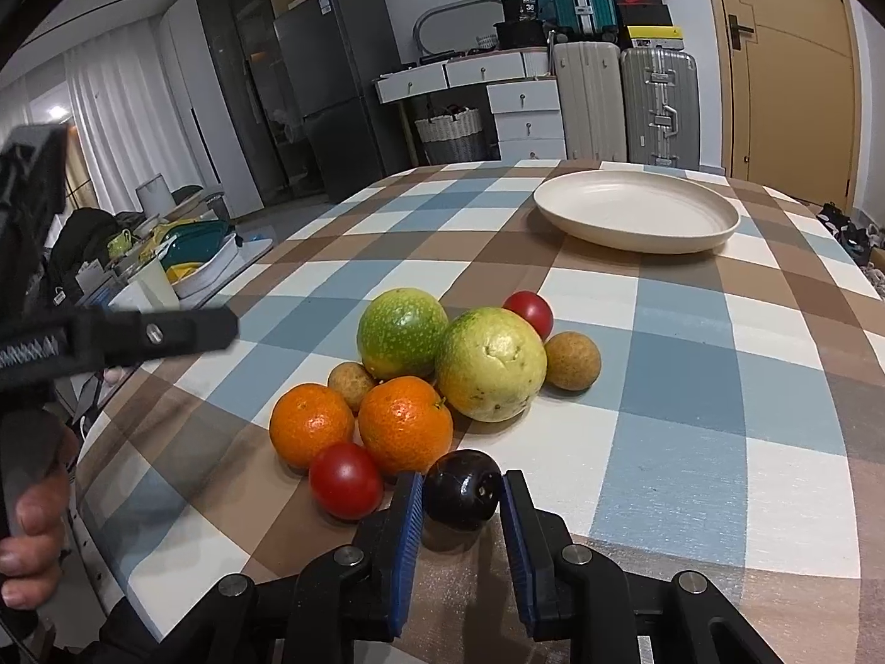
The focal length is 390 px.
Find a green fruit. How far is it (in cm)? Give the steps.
Position in the image: (492, 357)
Endpoints: (459, 410), (521, 317)
Apparent span = sqrt((521 - 459)^2 + (410 - 317)^2) = 112 px
Actual span: about 4.5 cm
Depth = focal length * actual span / apparent span = 390 * 4.5 / 112 = 15.7 cm
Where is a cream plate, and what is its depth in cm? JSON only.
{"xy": [646, 212], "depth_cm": 31.4}
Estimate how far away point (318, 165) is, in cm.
205.2
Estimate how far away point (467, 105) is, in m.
1.786
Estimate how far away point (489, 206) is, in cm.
38.9
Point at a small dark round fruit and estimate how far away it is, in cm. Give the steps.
Position in the image: (464, 485)
Endpoints: (446, 525), (478, 451)
Apparent span = sqrt((478 - 446)^2 + (525 - 451)^2) = 81 px
Actual span: about 2.5 cm
Depth = focal length * actual span / apparent span = 390 * 2.5 / 81 = 12.0 cm
